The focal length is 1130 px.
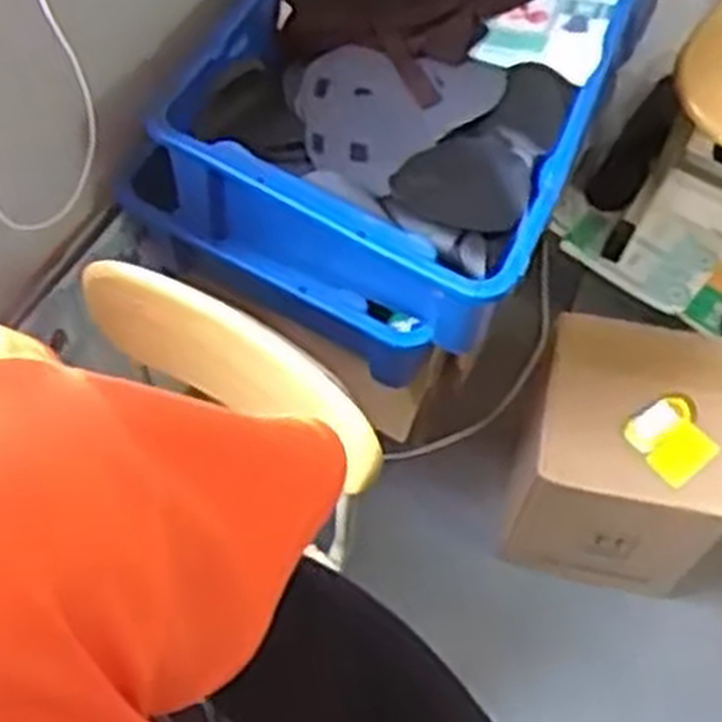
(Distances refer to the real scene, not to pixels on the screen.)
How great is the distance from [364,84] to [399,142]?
0.08 metres

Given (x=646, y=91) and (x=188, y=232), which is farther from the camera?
(x=646, y=91)

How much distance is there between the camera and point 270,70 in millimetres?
1304

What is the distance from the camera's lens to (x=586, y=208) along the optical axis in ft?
5.69

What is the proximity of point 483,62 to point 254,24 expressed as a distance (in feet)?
0.89

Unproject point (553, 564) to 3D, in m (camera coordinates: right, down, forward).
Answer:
(0.281, 0.298, 1.681)

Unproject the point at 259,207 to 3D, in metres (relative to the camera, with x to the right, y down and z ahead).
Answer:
(-0.106, -0.160, 1.159)

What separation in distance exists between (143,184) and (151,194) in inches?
0.57

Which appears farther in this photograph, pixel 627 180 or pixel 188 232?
pixel 627 180

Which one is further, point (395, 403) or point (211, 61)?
point (395, 403)

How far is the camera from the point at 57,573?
0.25 meters

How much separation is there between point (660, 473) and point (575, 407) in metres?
0.13

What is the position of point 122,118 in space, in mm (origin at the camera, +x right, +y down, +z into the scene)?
(-282, -288, 1315)

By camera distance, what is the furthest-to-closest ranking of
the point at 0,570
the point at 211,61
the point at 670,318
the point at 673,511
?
the point at 670,318 → the point at 673,511 → the point at 211,61 → the point at 0,570

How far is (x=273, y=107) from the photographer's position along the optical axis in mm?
1315

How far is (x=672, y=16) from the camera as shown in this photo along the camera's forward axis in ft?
5.44

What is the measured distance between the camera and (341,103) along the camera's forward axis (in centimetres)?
125.4

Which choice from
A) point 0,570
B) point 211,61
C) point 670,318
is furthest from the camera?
point 670,318

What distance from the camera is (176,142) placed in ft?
3.75

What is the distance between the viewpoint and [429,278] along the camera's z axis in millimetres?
1138

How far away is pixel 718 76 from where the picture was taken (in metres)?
1.47

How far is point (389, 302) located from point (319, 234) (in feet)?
0.40

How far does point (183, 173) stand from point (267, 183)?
119 mm
